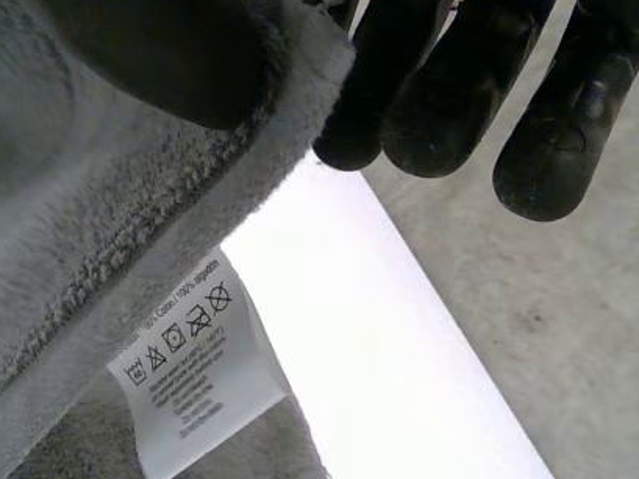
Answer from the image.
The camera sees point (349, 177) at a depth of 72.0 centimetres.
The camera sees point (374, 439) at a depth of 42.3 centimetres.
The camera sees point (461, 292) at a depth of 68.1 centimetres.
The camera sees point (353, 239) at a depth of 61.0 centimetres.
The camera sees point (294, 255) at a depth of 49.3 centimetres.
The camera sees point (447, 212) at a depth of 69.7 centimetres.
